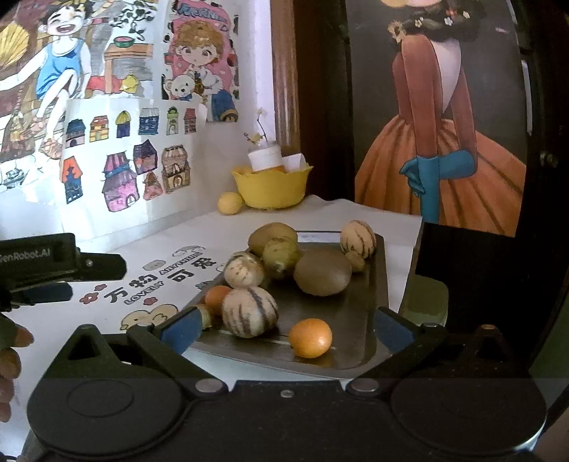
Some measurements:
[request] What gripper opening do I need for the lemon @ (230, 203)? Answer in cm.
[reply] 6.4cm.
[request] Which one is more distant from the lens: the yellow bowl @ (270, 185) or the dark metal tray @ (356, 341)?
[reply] The yellow bowl.
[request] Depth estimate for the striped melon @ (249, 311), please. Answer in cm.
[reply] 22.6cm.
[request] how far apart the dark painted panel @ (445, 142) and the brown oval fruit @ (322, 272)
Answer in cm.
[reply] 70.5cm.
